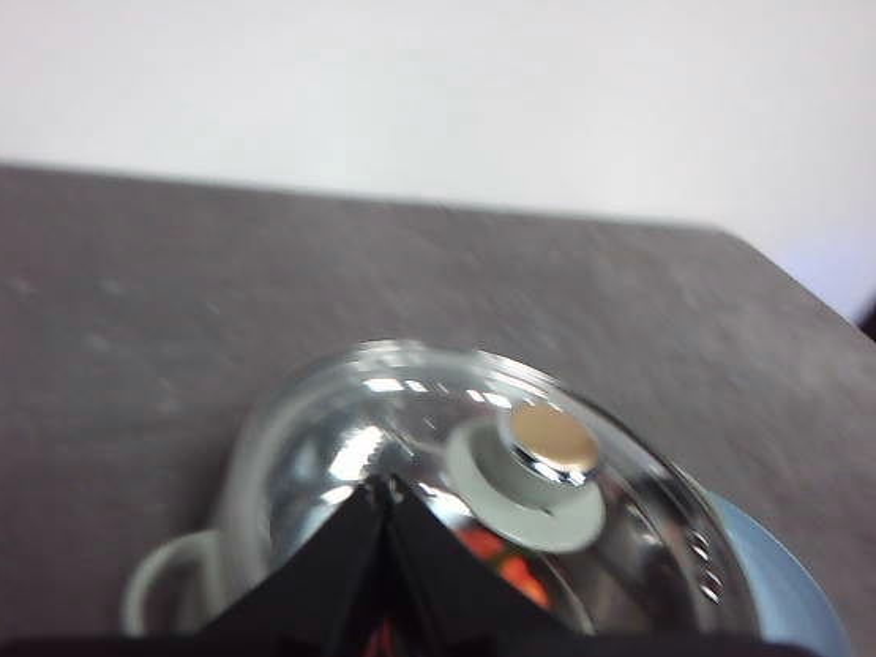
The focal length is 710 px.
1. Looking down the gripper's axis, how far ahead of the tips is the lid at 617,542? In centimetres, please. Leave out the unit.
21.0
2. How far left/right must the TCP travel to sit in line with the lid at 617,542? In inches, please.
right by 4.8
